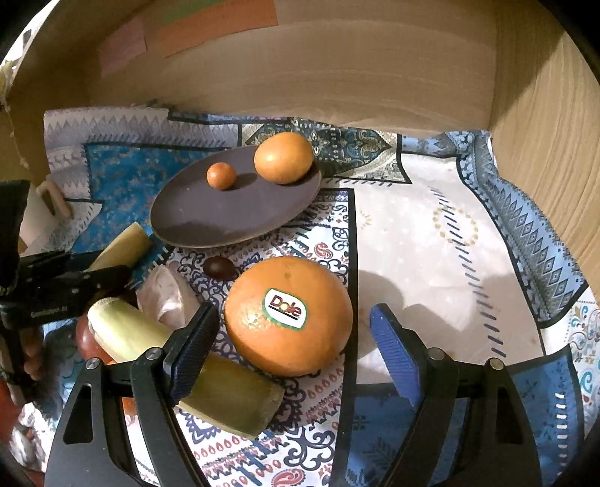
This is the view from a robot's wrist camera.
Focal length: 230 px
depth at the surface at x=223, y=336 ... 14.1 centimeters
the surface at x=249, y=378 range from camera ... 9.4 centimeters
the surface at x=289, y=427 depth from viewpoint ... 9.6 centimeters
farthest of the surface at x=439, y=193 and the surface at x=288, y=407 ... the surface at x=439, y=193
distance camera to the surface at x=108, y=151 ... 24.7 centimeters
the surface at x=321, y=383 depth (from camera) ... 11.2 centimeters
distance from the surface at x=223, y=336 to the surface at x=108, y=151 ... 33.4 centimeters
